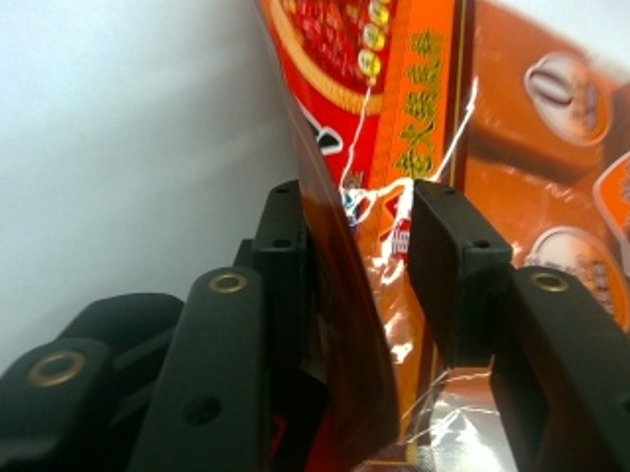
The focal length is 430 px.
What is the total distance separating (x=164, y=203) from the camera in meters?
0.112

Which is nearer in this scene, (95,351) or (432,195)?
(95,351)

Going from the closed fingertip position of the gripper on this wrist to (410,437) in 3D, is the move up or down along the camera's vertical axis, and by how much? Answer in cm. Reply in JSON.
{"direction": "down", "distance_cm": 5.2}

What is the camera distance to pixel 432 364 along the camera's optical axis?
0.093 meters

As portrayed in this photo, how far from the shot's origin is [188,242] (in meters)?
0.110

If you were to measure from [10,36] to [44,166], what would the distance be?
0.123 ft

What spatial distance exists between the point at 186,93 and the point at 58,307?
0.066m

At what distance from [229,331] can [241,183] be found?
0.063 metres

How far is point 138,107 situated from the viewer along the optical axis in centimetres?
11.7

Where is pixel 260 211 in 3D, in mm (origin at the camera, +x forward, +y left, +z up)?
(119, 15, 7)

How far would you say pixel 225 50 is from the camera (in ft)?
0.432

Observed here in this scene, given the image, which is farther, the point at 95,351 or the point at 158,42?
the point at 158,42

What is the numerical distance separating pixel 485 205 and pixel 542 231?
2.0 cm

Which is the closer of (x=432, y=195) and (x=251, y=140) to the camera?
(x=432, y=195)

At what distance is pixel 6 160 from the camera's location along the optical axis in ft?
0.338

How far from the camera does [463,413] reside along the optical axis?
93 millimetres

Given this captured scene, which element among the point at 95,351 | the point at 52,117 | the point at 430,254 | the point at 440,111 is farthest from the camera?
the point at 440,111

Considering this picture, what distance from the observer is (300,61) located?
4.88 inches

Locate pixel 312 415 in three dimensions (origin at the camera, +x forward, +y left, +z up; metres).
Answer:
(0.084, 0.000, -0.036)

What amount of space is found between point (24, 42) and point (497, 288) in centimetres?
12.9

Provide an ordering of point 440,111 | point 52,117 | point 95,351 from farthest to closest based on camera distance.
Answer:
point 440,111
point 52,117
point 95,351

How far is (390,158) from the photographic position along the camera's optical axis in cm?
12.2

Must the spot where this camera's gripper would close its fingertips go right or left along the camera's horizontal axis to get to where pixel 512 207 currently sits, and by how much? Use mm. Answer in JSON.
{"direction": "right", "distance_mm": 49}

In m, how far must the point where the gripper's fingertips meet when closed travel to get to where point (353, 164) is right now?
0.020

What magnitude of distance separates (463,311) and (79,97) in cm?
10.8

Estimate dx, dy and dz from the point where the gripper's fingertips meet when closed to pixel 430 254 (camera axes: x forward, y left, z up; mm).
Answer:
(-18, -15, -8)

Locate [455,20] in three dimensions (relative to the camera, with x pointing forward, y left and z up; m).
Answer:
(0.144, -0.048, 0.074)
